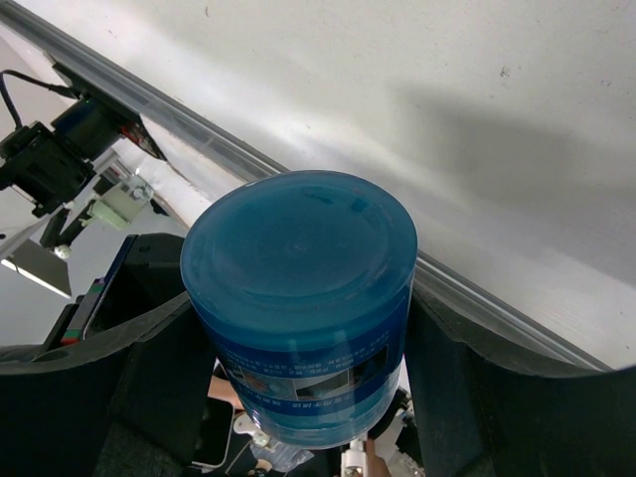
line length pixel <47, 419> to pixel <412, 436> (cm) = 106.7
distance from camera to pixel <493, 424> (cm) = 6.2
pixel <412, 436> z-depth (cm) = 97.4
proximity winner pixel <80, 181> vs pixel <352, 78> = pixel <352, 78>
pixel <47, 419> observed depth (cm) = 5.6
